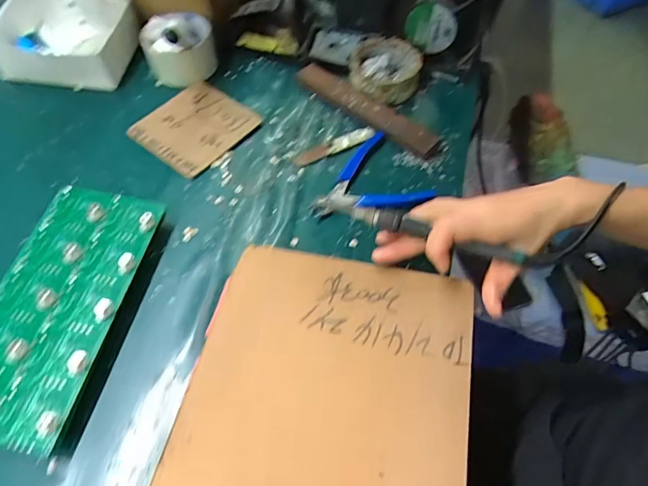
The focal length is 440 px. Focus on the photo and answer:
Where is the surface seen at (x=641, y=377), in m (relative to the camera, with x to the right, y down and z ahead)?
(0.598, 0.253, 0.832)

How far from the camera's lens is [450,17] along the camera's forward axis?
50.8cm

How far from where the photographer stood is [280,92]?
558 millimetres

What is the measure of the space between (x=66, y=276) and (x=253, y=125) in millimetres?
262

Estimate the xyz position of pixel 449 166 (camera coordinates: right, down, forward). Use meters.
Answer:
(0.140, -0.085, 0.492)

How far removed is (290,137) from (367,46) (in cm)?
15.5

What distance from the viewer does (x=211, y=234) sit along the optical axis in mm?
446

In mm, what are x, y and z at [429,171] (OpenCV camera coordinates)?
(118, -79, 491)

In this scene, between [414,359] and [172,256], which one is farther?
[172,256]

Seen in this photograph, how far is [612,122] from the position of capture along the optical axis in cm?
155.1

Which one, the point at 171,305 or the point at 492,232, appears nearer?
the point at 492,232

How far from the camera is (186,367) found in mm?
373

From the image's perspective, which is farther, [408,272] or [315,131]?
[315,131]

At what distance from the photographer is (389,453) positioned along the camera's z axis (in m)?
0.321

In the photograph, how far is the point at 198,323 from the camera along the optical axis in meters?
0.390

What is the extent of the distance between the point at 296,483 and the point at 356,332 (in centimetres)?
12.1

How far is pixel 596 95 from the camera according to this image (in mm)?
1473

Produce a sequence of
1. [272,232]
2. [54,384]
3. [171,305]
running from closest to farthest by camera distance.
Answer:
1. [54,384]
2. [171,305]
3. [272,232]

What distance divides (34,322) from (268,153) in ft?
0.916

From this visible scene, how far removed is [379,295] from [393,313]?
0.020m

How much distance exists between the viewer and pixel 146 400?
36.1 centimetres

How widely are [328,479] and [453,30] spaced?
0.491 meters

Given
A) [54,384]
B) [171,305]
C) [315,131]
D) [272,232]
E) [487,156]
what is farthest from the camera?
[487,156]
